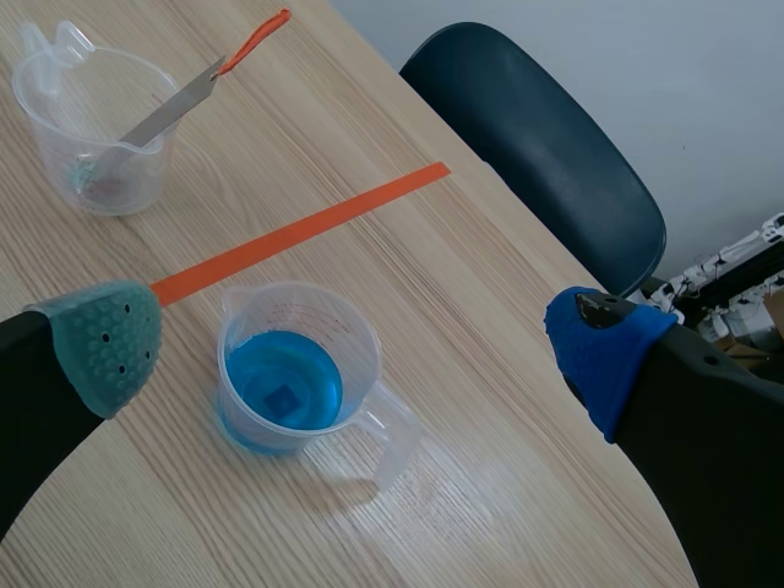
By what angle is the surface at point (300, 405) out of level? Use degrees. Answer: ~18 deg
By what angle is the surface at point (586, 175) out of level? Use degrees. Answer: ~41 deg
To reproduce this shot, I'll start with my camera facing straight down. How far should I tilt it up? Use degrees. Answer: ~40 deg
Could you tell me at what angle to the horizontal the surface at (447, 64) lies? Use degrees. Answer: ~65 deg
